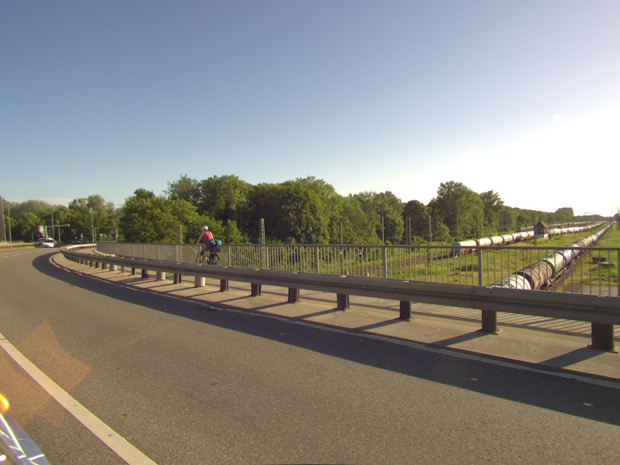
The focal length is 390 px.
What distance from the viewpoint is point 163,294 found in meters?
10.6

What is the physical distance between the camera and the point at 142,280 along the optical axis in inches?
524

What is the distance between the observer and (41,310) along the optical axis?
841 centimetres

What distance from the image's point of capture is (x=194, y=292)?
10.3 meters

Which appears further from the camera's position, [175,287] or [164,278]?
[164,278]

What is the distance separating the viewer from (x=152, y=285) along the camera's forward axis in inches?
483

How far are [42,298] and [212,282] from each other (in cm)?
441

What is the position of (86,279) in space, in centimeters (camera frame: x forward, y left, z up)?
(1504, 871, -179)

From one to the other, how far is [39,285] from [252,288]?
832cm

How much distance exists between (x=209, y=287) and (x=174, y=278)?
3356 mm

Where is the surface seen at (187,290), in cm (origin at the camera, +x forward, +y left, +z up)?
(1079, 344, -156)

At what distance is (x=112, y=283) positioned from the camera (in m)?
13.6

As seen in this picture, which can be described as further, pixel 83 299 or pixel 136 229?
pixel 136 229

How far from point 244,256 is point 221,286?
13.0 ft

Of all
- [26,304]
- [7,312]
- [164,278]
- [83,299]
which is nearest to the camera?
[7,312]

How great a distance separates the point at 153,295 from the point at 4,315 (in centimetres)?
327

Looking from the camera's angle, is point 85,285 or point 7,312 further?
point 85,285

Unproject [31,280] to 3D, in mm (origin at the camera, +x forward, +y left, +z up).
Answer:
(15135, 10905, -1827)

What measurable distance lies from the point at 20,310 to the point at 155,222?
7143 centimetres

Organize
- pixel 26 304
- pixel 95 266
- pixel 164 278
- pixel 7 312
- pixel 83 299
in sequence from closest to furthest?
pixel 7 312, pixel 26 304, pixel 83 299, pixel 164 278, pixel 95 266

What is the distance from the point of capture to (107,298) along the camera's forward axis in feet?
32.9

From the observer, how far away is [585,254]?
7.03m

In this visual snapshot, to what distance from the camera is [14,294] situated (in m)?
11.2
